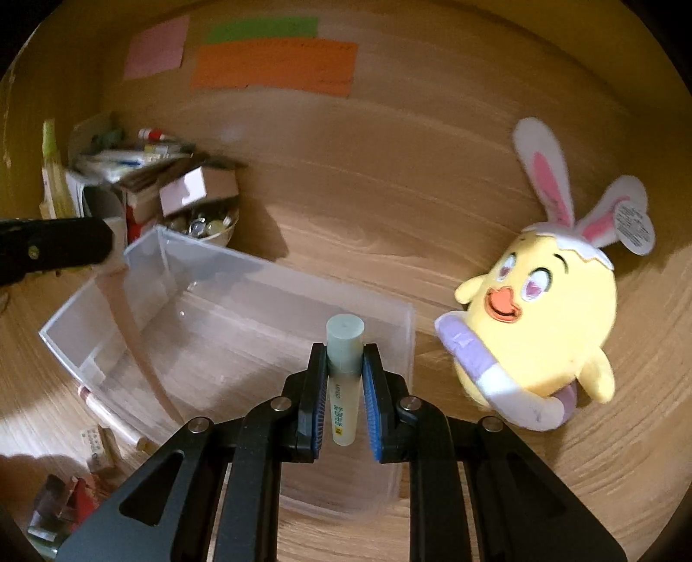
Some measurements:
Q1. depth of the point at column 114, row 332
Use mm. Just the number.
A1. 178

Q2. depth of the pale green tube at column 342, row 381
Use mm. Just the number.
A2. 114

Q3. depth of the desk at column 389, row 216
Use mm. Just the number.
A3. 286

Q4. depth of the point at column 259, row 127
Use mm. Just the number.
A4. 256

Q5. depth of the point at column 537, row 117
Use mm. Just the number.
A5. 170

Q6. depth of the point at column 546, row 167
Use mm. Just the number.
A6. 175

